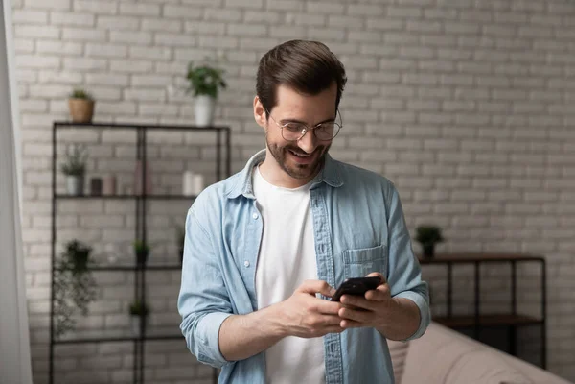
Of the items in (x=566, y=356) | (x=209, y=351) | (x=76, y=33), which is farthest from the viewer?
(x=566, y=356)

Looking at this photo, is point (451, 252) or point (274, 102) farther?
point (451, 252)

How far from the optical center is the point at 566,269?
5109mm

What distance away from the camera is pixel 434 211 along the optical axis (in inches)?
192

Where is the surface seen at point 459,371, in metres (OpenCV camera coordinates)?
(0.71, 0.74, 2.98)

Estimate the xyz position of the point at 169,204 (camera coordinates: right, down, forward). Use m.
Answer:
(-0.74, 0.08, 4.51)

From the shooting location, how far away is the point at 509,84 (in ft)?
16.3

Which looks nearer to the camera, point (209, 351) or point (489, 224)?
point (209, 351)

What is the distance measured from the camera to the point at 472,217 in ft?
16.2

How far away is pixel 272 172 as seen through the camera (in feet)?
5.73

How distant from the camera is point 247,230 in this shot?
1680 mm

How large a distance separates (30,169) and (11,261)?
1.99 m

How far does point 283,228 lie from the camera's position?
169cm

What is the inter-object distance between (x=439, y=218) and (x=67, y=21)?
8.86 feet

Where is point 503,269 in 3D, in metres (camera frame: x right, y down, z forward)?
(1.50, 0.53, 4.99)

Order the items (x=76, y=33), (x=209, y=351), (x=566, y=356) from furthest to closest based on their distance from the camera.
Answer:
(x=566, y=356)
(x=76, y=33)
(x=209, y=351)

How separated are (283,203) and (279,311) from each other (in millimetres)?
331

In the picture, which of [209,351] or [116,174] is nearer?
[209,351]

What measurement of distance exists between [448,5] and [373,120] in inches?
37.0

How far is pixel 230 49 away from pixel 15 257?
243 centimetres

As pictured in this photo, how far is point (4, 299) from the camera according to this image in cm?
244

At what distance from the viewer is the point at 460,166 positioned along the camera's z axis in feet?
16.1

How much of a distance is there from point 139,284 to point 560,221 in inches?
116
